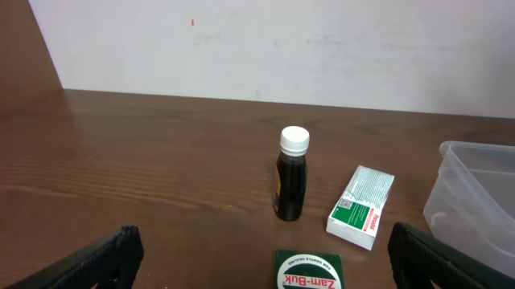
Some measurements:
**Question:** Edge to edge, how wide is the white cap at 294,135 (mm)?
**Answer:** 28

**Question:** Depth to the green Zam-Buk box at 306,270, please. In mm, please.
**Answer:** 236

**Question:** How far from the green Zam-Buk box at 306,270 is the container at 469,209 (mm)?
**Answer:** 176

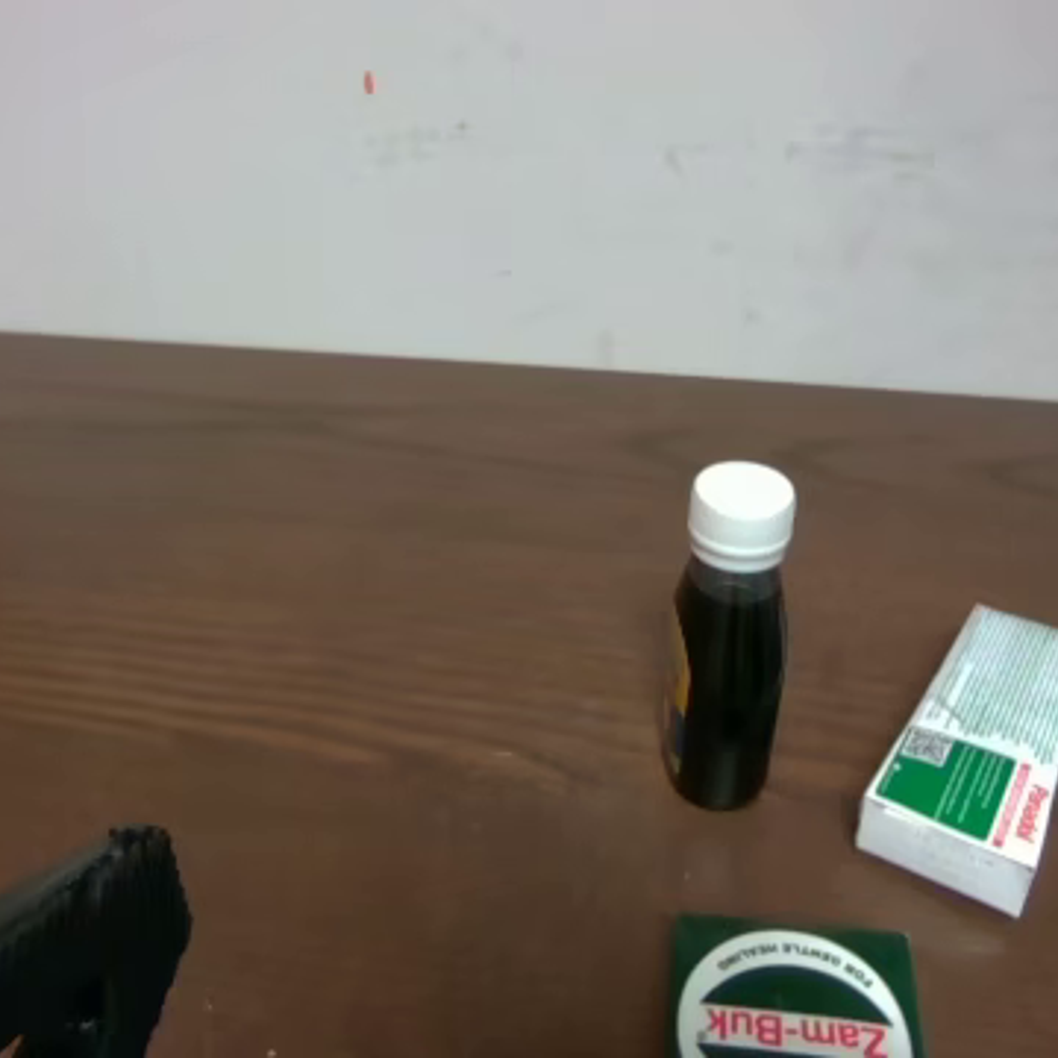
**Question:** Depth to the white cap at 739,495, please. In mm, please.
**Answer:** 267

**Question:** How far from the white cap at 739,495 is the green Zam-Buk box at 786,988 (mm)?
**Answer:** 128

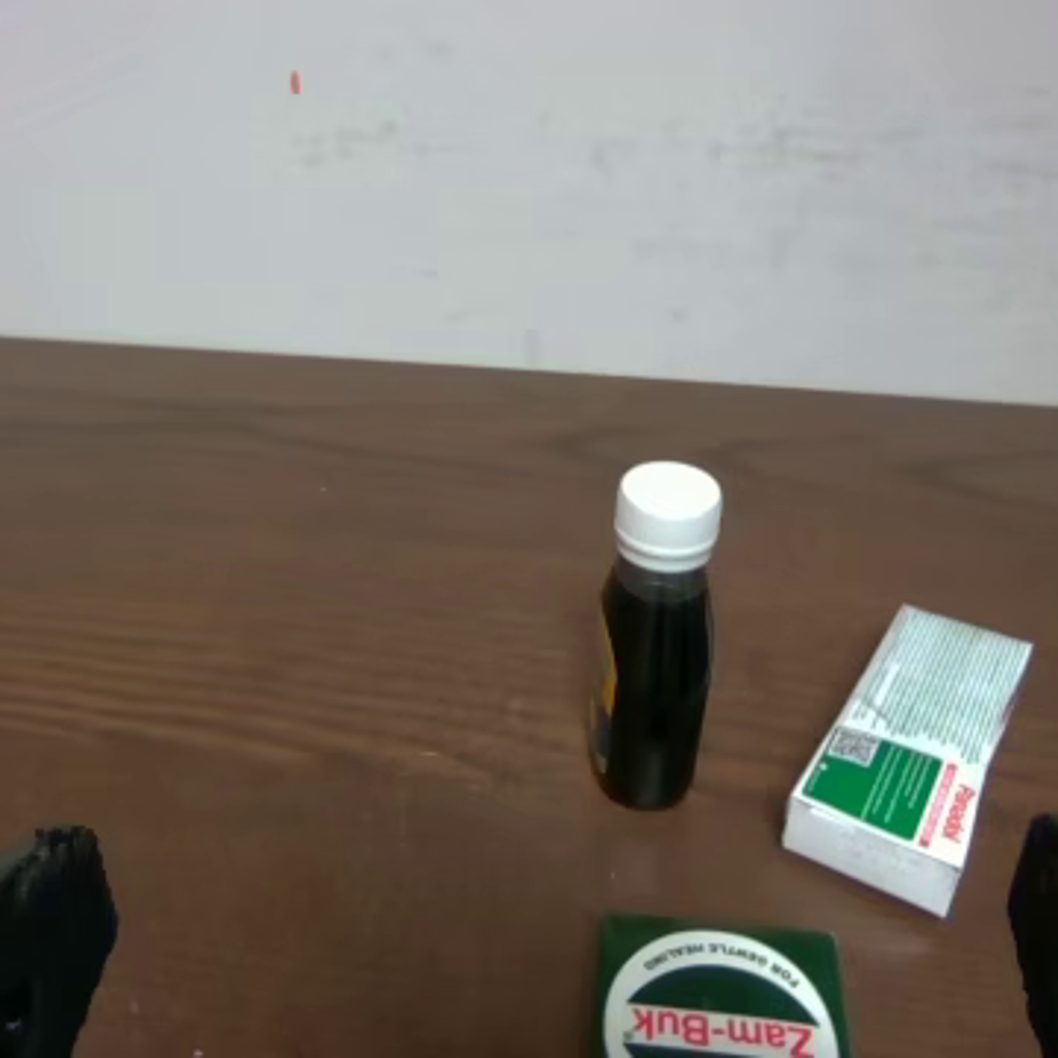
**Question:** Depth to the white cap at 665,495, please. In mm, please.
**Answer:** 267

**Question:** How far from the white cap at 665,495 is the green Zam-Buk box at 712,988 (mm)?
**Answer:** 128

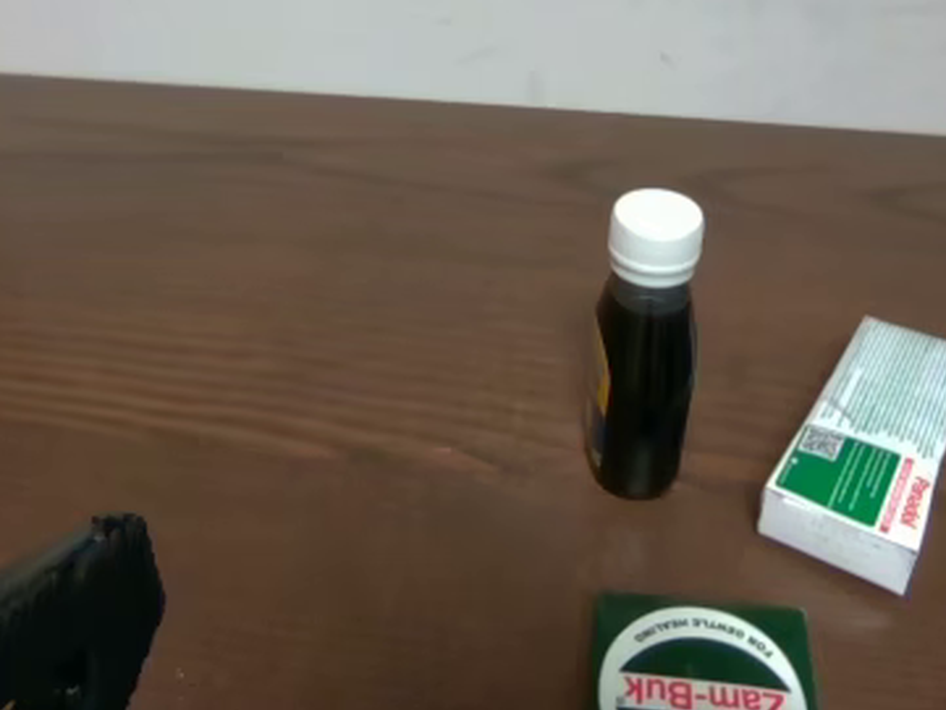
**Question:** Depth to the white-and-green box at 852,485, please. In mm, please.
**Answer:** 287

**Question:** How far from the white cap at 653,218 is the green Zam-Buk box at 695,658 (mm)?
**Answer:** 128

